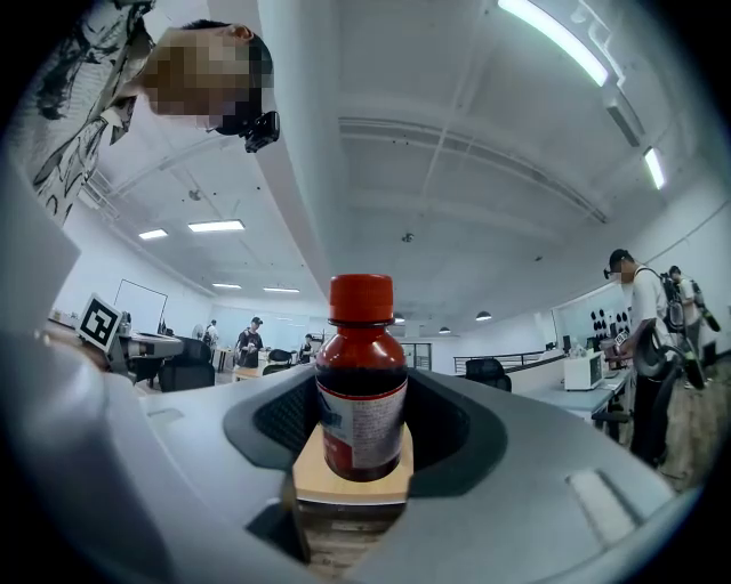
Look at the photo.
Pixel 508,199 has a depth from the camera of 234 cm.
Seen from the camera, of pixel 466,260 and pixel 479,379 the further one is pixel 466,260.
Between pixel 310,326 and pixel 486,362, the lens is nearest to pixel 486,362.
